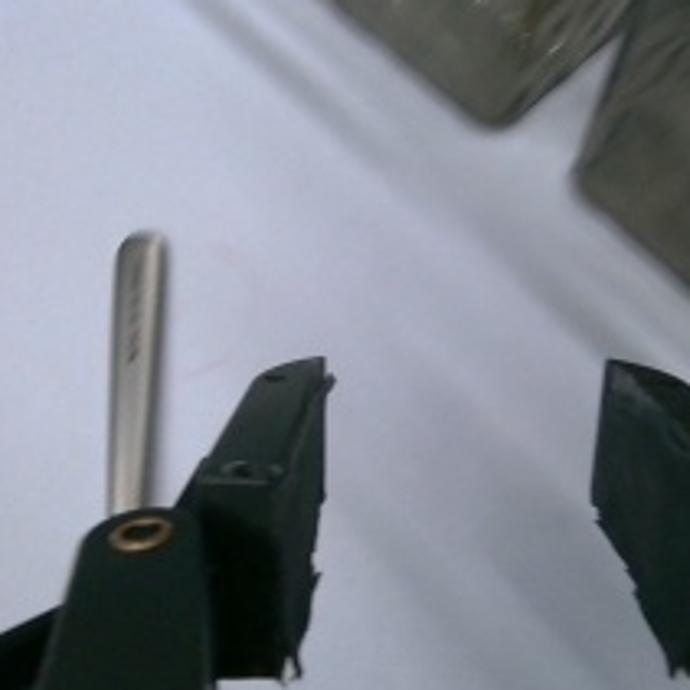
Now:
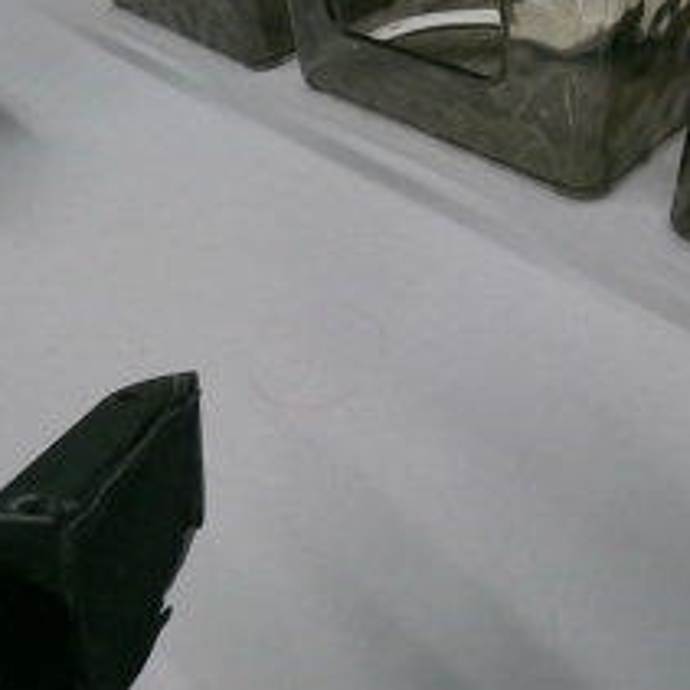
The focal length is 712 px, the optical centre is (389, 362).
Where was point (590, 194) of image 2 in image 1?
[495, 125]
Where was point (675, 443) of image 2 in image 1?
[525, 440]
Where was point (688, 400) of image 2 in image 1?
[546, 395]
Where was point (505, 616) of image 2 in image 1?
[349, 601]
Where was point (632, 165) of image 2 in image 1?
[547, 87]
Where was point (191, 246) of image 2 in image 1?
[48, 135]
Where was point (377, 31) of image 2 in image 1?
out of view
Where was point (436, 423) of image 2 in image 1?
hidden
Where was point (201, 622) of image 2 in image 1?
hidden
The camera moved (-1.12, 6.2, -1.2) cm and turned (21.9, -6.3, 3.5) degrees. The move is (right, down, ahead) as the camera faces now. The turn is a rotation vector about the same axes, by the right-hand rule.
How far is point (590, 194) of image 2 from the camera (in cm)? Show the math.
Match in image 1: (495, 125)
Lens distortion: small
Without the rotation = (495, 125) rotated by (-21.9, 6.3, -3.5) degrees = (564, 395)
Disparity in y = 395 - 194 = 201 px
Pixels from centre = 395 - 362 = 33 px
Depth = (focal length * move down - pixels from centre * move ahead) / disparity = (712 * 6.2 - 33 * (-1.2)) / 201 = (4414.4 - (-39.6)) / 201 = 4454 / 201 = 22.2 cm
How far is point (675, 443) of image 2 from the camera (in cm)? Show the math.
Match in image 1: (525, 440)
Lens distortion: small
Without the rotation = (525, 440) rotated by (-21.9, 6.3, -3.5) degrees = (647, 737)
Disparity in y = 737 - 443 = 294 px
Pixels from centre = 737 - 362 = 375 px
Depth = (focal length * move down - pixels from centre * move ahead) / disparity = (712 * 6.2 - 375 * (-1.2)) / 294 = (4414.4 - (-450)) / 294 = 4864.4 / 294 = 16.5 cm
